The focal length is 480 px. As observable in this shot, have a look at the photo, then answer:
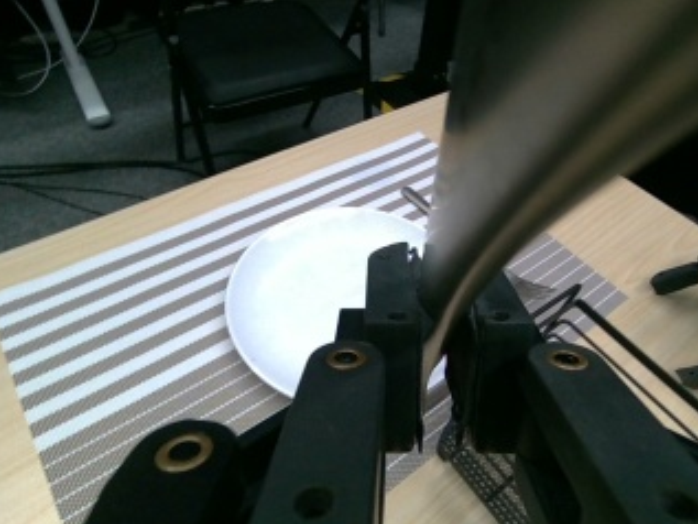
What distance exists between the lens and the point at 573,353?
2.78 inches

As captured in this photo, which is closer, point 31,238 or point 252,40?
point 252,40

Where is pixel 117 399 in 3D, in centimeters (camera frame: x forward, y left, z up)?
(34.8, 16.1, -9.7)

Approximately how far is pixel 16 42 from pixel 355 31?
1.52 meters

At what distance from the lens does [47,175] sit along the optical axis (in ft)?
4.77

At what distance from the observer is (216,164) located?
1453 mm

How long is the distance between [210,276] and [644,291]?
393 millimetres

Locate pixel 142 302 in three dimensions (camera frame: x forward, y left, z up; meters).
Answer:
(0.401, 0.166, -0.033)

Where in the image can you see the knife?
(538, 119)

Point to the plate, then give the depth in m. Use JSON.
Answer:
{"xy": [298, 285], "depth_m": 0.410}

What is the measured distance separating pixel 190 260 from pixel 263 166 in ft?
0.47

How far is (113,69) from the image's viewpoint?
1.84m

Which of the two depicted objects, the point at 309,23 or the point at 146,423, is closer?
the point at 146,423

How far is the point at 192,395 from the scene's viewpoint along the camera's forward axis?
35.1 cm

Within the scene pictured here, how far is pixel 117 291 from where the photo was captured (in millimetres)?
409

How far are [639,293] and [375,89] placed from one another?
144.3 centimetres

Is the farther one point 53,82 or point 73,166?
point 53,82

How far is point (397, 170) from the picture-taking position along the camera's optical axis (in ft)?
1.71

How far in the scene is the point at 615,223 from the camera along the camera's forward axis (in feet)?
1.57
